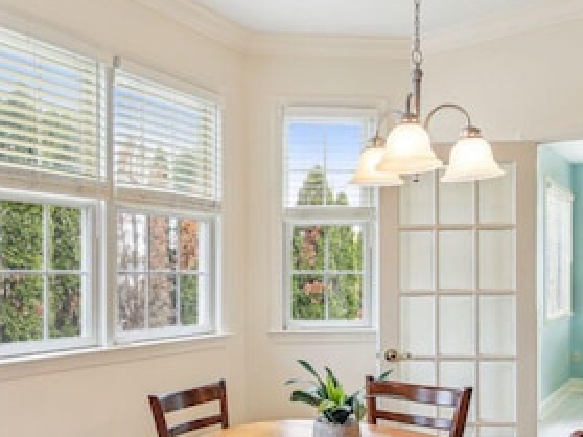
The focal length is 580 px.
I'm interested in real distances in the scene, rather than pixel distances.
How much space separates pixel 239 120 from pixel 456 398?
6.79 ft

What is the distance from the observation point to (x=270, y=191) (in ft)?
11.9

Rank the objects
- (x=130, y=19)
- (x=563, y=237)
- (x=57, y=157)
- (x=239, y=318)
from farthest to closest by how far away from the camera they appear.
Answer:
(x=563, y=237), (x=239, y=318), (x=130, y=19), (x=57, y=157)

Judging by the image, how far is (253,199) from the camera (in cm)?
362

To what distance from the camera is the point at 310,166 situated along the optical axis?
3.76 m

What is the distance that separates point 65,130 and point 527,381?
2.70m

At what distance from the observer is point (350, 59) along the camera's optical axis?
12.5ft

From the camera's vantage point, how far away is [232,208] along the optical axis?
3.50 m

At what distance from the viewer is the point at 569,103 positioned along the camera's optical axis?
3456 millimetres

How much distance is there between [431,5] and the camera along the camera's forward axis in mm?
3458

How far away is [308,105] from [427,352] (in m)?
1.64

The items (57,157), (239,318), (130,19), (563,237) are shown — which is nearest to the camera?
(57,157)

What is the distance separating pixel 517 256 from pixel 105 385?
89.9 inches

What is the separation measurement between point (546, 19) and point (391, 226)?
1362 mm

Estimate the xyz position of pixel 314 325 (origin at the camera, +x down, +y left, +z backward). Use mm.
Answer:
(673, -126, -3603)

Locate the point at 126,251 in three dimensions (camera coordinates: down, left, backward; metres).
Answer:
(0.17, 0.84, -2.82)

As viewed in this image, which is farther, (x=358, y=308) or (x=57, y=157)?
(x=358, y=308)

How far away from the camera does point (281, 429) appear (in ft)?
7.19

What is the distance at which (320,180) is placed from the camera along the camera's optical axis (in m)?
3.75

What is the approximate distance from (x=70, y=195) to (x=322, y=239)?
171cm

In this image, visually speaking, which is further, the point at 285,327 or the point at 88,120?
the point at 285,327

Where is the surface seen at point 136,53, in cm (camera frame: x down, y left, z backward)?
(-81, 79, -294)
